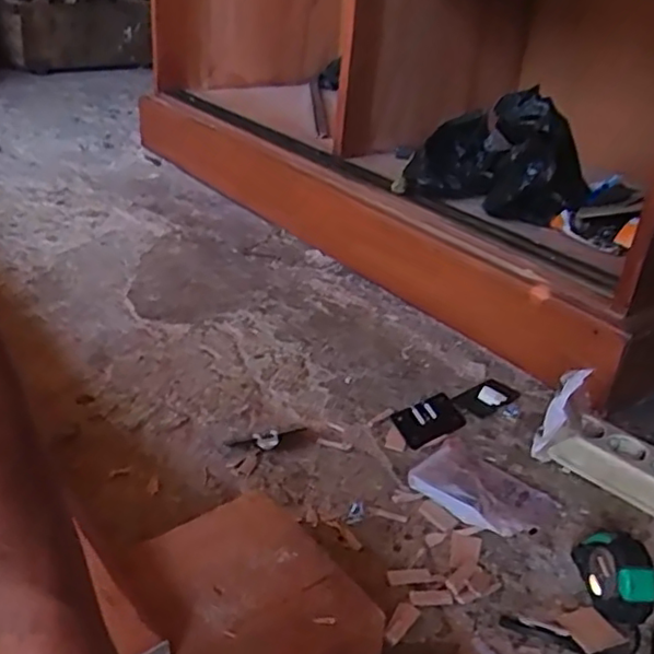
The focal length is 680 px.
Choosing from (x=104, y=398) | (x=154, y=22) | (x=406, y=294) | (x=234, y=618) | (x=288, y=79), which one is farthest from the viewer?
(x=288, y=79)

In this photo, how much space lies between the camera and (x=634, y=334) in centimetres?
77.3

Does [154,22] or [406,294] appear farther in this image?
[154,22]

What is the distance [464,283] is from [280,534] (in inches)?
20.17

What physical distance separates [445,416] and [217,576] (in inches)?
14.38

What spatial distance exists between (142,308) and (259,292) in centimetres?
16.5

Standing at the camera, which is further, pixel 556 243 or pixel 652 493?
pixel 556 243

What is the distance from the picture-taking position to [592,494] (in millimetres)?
688

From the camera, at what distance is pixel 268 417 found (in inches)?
30.23

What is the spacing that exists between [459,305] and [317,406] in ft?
0.971

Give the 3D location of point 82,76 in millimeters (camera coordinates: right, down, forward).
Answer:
(-766, -786, 2142)

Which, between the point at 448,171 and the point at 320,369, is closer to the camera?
the point at 320,369

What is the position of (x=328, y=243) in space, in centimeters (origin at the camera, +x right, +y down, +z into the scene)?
(0.3, -14.2, 115.8)

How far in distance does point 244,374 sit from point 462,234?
1.182ft

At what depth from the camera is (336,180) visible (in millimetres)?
1096

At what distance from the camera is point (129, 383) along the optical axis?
2.590 ft

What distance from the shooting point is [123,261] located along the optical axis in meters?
1.065

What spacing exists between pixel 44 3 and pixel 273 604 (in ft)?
7.290

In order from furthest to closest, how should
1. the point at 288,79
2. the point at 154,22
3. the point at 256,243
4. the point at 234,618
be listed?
the point at 288,79 > the point at 154,22 > the point at 256,243 > the point at 234,618

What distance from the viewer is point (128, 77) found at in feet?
7.473

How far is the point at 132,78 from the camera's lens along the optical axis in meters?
2.283

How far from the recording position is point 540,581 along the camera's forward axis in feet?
1.951

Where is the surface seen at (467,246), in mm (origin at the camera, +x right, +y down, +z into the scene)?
(189, -108, 920)
